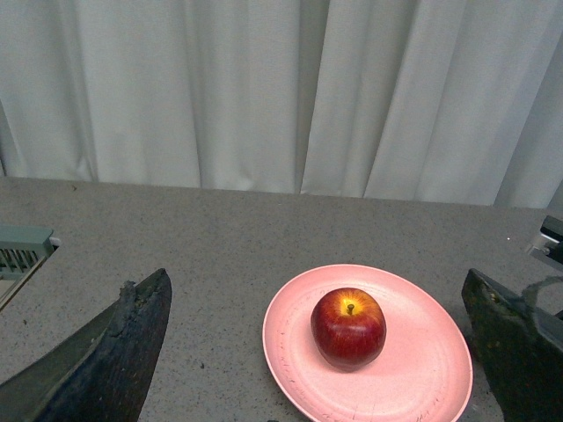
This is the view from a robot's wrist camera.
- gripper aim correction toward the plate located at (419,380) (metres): right: 0.14, then down: 0.27
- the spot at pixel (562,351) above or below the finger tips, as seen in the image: below
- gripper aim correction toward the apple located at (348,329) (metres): right: 0.06, then down: 0.20
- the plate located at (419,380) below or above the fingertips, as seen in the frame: below
